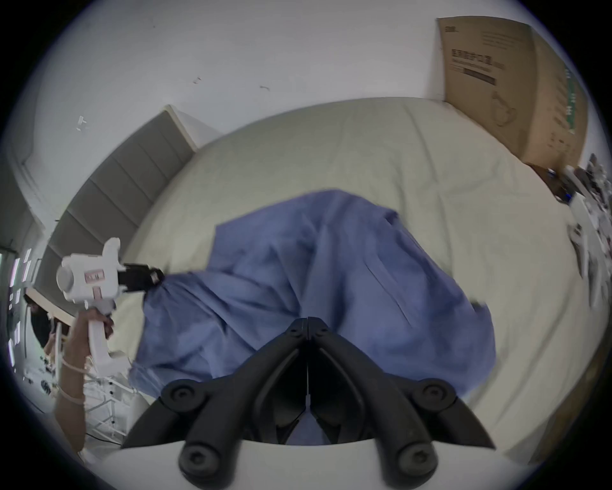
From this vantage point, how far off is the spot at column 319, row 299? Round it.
19 cm
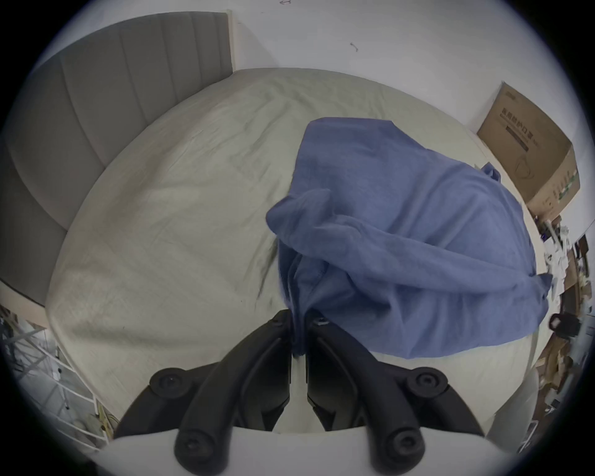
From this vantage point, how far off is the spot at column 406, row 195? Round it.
18 cm
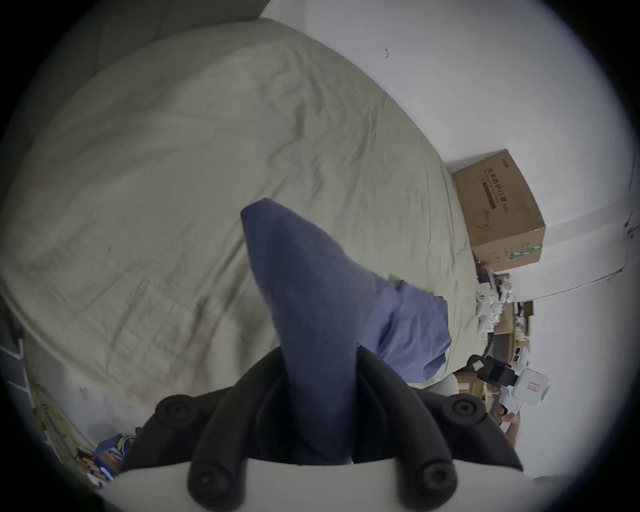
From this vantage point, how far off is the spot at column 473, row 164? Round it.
93 cm
